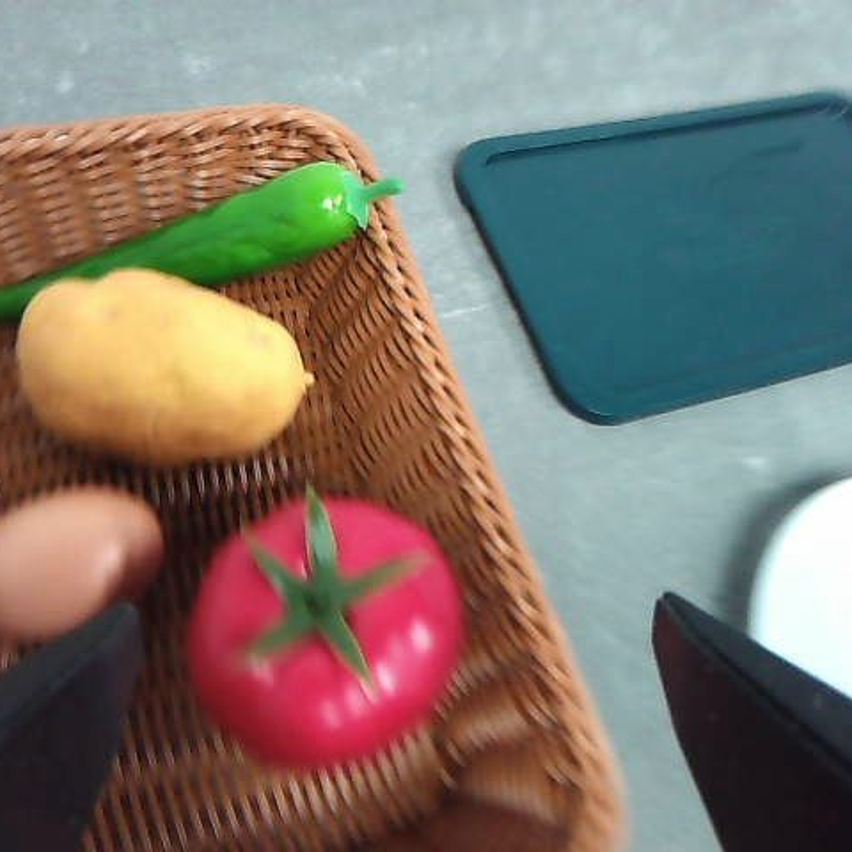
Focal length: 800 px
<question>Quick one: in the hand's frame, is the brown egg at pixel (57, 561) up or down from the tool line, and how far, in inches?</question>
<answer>Shift 2.1 in down.</answer>
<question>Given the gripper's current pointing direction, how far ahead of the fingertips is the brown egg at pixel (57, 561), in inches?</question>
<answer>4.4 in from the fingertips.</answer>
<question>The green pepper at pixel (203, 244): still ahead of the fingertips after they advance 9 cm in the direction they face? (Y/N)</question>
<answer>Y</answer>
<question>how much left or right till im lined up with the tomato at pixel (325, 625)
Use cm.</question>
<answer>It comes to 2.1 cm left.</answer>
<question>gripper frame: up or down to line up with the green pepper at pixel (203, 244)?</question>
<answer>Move up.</answer>
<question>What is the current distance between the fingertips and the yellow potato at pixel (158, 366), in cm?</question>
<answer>Distance is 16.4 cm.</answer>
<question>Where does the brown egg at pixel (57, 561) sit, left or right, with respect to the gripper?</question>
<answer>Easy: left.</answer>
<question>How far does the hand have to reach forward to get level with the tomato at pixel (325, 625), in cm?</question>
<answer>Something like 8.1 cm.</answer>
